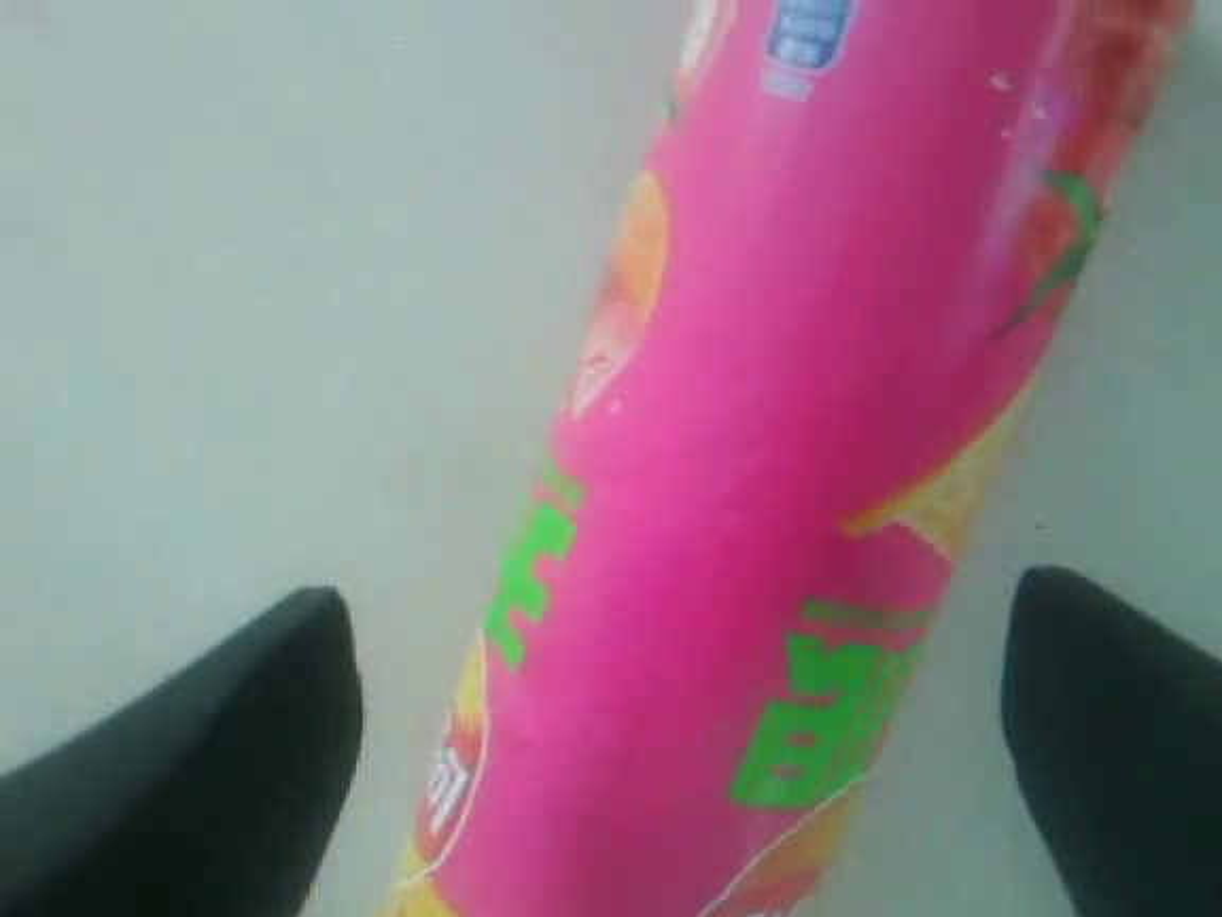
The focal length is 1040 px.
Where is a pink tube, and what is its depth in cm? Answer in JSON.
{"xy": [809, 423], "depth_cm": 11.5}
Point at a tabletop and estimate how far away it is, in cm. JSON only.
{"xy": [234, 277], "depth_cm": 19.5}
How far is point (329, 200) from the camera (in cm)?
19.0
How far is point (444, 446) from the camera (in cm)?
19.3
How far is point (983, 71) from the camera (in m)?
0.11
